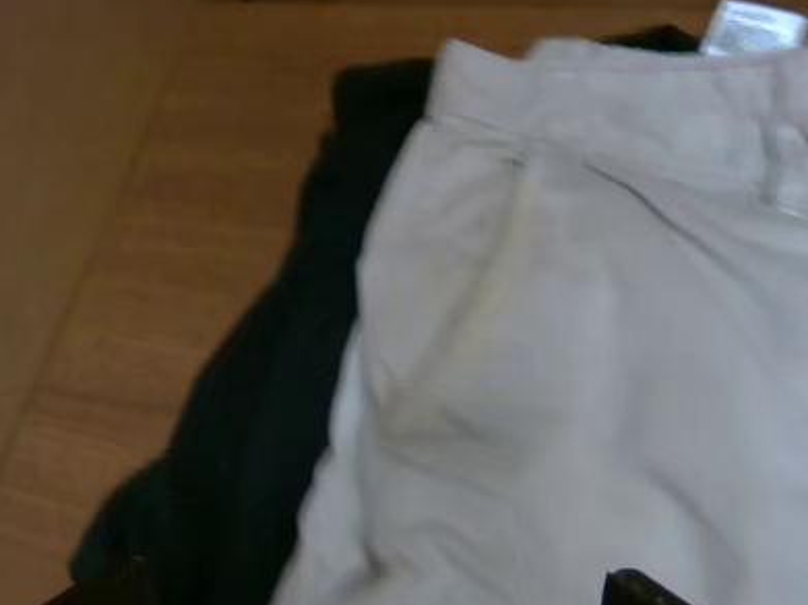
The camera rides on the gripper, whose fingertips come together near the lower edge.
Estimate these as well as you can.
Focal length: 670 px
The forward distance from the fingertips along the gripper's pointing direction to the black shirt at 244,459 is 0.159 m.
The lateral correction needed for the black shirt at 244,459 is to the left.
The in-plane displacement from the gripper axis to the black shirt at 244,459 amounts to 0.056 m to the left and 0.087 m down.
